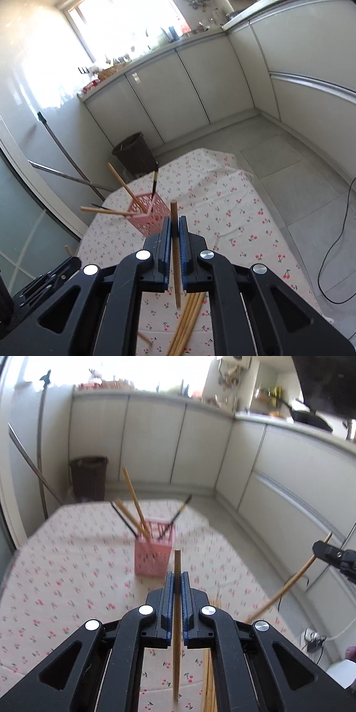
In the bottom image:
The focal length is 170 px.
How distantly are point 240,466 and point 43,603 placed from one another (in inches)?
50.10

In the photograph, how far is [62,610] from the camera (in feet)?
0.80

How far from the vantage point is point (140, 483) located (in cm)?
127.7

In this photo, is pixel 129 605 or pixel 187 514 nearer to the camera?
pixel 129 605

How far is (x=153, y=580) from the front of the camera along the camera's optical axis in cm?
35.6

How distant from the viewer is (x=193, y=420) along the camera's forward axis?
3.427 ft

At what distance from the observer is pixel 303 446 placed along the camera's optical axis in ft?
1.94

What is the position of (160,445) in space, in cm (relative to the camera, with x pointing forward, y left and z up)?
(111.3, 12.5, 64.0)

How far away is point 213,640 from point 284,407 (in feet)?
6.27

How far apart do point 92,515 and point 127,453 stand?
797mm

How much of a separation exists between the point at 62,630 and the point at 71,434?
47.37 inches

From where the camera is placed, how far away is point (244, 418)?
95.9 cm

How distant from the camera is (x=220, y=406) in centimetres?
121.5

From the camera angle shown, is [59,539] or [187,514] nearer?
[59,539]

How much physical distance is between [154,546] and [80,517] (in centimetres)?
32.0

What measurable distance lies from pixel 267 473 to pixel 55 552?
3.460 feet

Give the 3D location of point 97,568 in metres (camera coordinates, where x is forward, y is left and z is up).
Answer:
(0.348, 0.178, -0.076)

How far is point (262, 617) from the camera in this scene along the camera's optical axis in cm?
31.5

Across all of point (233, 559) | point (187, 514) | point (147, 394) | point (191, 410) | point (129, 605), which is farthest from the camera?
point (191, 410)

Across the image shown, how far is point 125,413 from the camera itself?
900mm

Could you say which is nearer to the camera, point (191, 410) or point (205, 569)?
point (205, 569)

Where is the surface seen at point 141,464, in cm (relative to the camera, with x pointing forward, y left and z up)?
(117.5, 26.7, 51.2)

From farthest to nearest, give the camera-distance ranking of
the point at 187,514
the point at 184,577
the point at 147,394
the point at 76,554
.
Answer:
the point at 147,394 → the point at 187,514 → the point at 76,554 → the point at 184,577
